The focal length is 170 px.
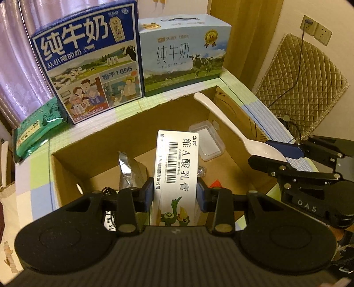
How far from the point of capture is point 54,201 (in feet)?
0.926

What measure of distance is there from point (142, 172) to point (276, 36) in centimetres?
96.6

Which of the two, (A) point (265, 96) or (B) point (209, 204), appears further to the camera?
(A) point (265, 96)

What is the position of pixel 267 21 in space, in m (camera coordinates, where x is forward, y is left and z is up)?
(0.571, -0.467, 0.610)

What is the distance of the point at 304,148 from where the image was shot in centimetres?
15.7

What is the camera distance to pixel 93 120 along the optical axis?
1.349ft

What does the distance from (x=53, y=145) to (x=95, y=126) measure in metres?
0.135

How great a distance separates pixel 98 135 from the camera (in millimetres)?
243

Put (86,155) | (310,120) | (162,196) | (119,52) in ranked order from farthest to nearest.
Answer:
(310,120) → (119,52) → (86,155) → (162,196)

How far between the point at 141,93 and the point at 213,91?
22.1cm

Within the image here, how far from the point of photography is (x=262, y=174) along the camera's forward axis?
0.942 feet

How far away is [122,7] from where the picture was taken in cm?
23.0

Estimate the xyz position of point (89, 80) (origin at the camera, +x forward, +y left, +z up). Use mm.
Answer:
(329, 201, 141)

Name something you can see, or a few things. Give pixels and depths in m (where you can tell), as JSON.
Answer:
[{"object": "green packet", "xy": [35, 130], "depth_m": 0.321}, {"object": "white ointment carton", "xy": [177, 167], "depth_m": 0.146}, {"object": "crumpled foil pouch", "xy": [128, 167], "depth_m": 0.261}, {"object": "clear plastic container", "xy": [207, 141]}, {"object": "pale blue milk carton", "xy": [183, 55], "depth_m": 0.399}, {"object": "dark blue milk carton", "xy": [88, 61], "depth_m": 0.291}]

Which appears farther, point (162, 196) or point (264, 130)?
point (264, 130)

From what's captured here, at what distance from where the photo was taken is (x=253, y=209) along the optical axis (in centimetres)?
6.9

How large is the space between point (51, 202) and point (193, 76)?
0.519 metres

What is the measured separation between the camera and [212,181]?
0.337 m
